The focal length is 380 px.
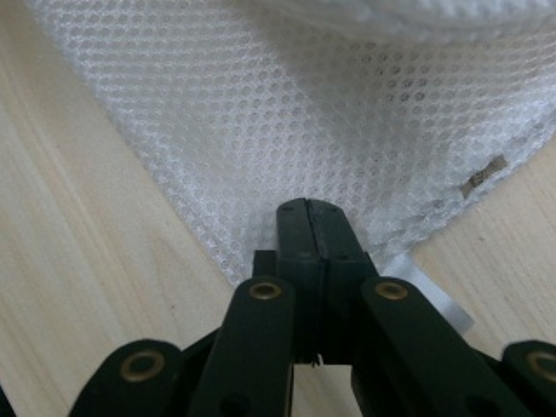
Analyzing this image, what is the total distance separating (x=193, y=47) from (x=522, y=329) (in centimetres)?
12.5

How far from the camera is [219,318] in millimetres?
115

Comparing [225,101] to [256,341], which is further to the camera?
[225,101]

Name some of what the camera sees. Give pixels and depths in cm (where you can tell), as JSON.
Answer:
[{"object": "small tag", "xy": [482, 176], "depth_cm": 10.1}, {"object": "mesh bag", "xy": [297, 113]}]

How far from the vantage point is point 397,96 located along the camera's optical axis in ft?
0.345

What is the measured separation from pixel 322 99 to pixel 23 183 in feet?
0.327

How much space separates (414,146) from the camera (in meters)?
0.103

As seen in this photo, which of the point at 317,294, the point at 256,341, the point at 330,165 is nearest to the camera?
the point at 256,341

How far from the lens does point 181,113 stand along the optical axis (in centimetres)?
10.6

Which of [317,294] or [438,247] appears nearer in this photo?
[317,294]

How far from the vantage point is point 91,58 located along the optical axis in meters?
0.111

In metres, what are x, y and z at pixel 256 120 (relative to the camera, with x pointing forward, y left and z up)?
(0.106, 0.006, 0.025)

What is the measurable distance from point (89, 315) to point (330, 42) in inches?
4.35

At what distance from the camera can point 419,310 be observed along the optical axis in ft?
0.201

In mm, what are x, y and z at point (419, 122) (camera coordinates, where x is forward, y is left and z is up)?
(103, -39, 24)

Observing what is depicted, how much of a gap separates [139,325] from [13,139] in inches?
2.94

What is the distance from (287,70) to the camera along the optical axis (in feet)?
0.354

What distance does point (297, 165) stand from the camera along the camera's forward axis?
10.5cm
